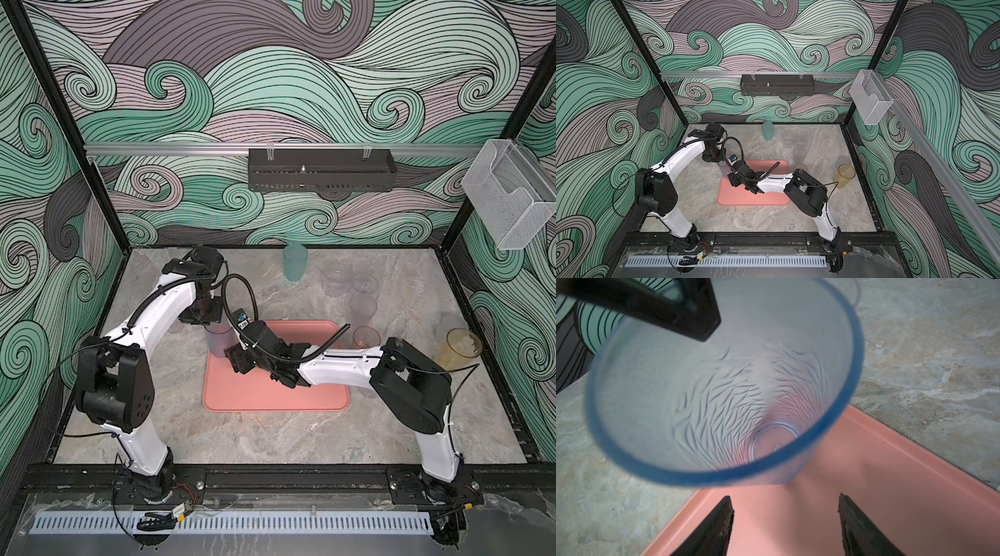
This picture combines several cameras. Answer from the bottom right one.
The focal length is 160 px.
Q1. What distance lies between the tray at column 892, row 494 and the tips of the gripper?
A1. It's 12 centimetres.

